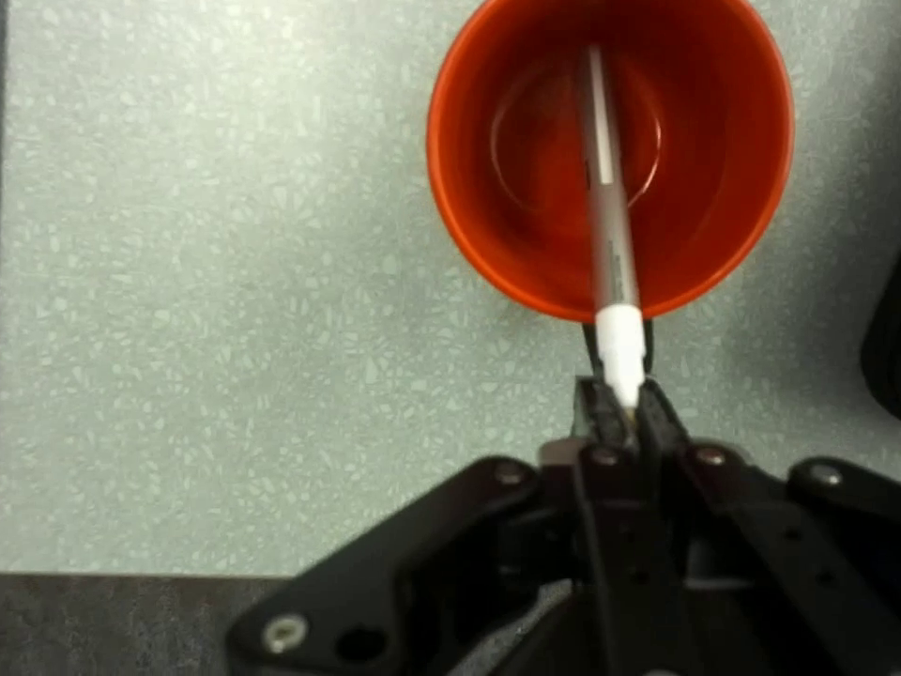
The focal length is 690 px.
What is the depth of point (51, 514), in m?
0.29
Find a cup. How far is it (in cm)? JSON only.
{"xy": [699, 81], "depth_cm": 19.1}
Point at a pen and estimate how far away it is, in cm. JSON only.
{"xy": [617, 294], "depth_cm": 17.6}
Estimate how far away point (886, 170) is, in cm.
25.2
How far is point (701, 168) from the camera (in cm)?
20.4
